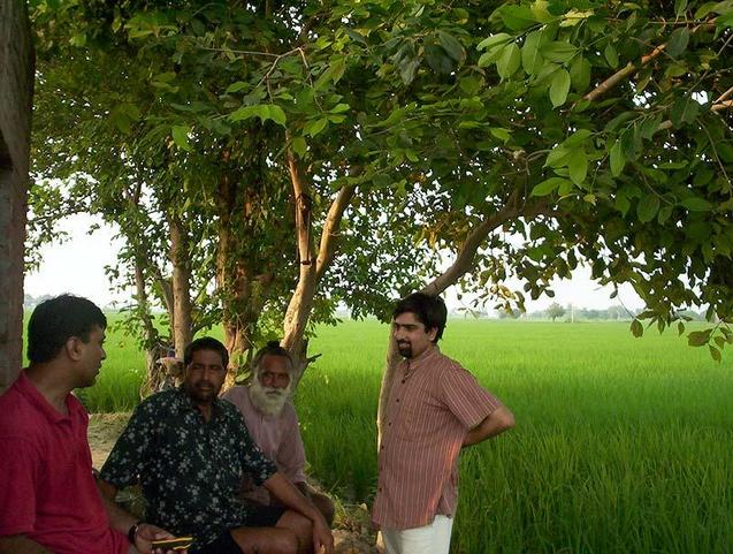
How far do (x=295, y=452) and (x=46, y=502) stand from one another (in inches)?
80.7

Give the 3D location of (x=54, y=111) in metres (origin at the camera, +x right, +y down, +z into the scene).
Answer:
(-2.61, -1.39, 7.54)

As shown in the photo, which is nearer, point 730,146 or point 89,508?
point 89,508

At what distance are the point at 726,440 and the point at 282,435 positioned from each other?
6.40 metres

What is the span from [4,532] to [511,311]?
571 cm

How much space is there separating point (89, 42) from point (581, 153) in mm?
2592

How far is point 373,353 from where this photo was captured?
1086 inches

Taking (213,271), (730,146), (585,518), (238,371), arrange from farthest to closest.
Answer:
(213,271) → (238,371) → (585,518) → (730,146)

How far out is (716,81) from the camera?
464 centimetres

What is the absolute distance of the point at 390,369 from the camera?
5.96 m

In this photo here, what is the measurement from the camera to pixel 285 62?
3.46 meters

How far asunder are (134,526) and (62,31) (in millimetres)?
2532

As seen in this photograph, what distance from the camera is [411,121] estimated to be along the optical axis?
3.55m

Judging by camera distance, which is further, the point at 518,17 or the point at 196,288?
the point at 196,288

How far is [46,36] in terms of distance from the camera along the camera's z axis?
4.33 meters

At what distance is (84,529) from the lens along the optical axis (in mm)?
2486

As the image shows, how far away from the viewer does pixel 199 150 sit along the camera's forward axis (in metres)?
6.73

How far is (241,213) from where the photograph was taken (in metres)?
7.41

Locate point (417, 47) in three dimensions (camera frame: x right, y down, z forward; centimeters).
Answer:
(19, -86, 338)

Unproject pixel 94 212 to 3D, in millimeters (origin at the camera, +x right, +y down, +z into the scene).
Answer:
(-3286, -780, 10914)

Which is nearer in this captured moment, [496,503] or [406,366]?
[406,366]

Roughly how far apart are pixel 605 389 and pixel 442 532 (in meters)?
12.4

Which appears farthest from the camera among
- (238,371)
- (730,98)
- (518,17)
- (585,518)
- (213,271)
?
(213,271)
